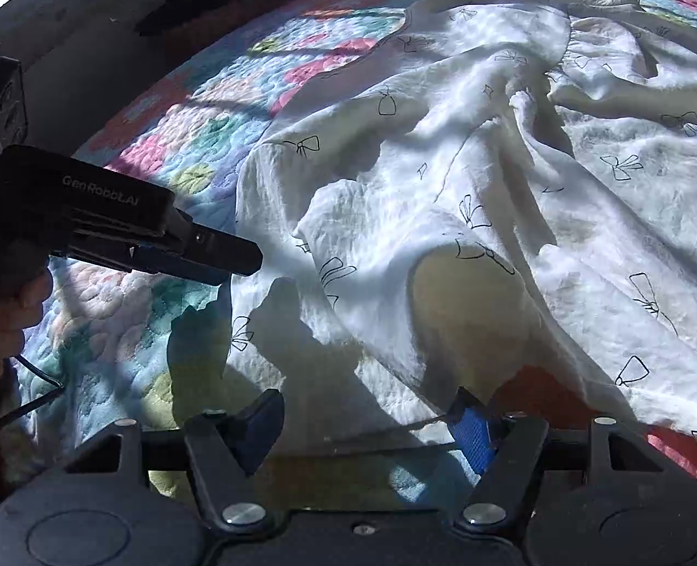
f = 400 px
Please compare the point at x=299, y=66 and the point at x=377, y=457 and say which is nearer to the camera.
The point at x=377, y=457.

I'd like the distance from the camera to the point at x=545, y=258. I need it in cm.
Around 18.2 cm.

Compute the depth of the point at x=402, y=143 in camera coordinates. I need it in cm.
Around 26.7 cm.

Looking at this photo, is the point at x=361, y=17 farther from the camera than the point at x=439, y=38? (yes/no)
Yes.

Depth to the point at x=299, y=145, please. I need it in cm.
Around 26.5 cm.

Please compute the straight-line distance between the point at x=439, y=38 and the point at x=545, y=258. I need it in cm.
Around 28.8 cm.

